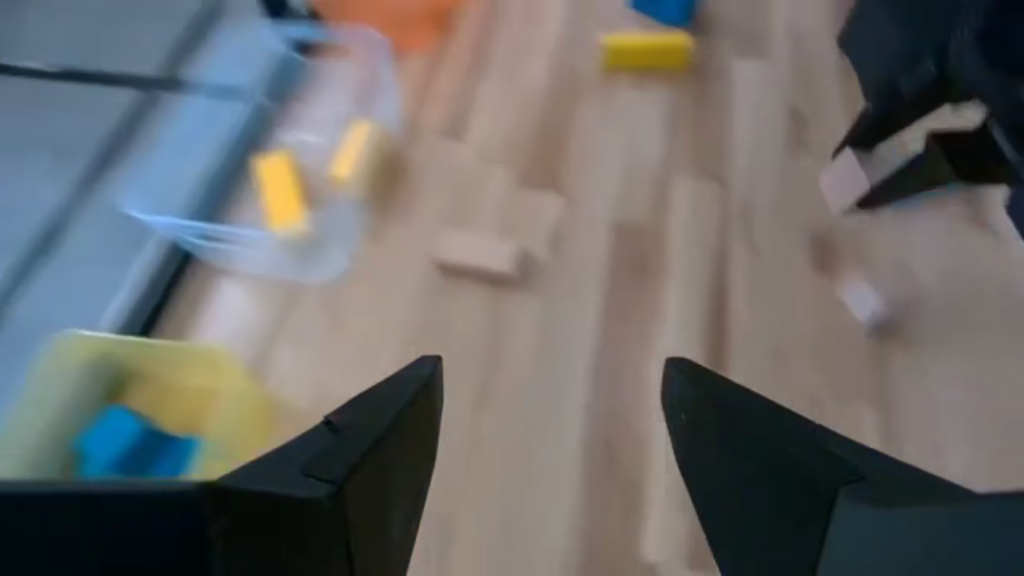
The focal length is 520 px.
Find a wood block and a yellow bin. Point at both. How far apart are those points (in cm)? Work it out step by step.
Wood block: pixel (474, 255), depth ≈ 37.7 cm
Yellow bin: pixel (180, 381), depth ≈ 35.8 cm
Gap in the image plane ≈ 22.2 cm
Depth gap = 37.7 − 35.8 = 1.9 cm
Total distance = √(gap in the image plane² + depth gap²) = √(22.2² + 1.9²) = 22.3 cm
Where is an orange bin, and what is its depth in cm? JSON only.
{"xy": [404, 29], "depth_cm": 49.8}
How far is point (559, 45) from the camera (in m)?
0.495
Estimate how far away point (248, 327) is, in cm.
37.7
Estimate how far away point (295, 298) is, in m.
0.385
